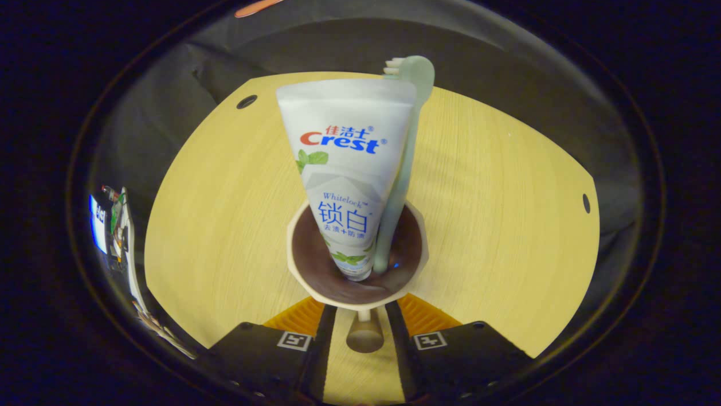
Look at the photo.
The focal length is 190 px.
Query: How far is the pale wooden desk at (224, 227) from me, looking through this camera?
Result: 22.4 centimetres.
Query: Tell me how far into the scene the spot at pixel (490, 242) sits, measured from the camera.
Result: 20.5 centimetres.
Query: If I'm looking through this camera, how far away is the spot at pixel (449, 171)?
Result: 24.0 centimetres.
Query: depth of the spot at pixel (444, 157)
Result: 24.7 centimetres.
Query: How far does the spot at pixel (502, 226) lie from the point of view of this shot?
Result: 21.0 centimetres.
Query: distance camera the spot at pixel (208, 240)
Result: 21.8 centimetres.
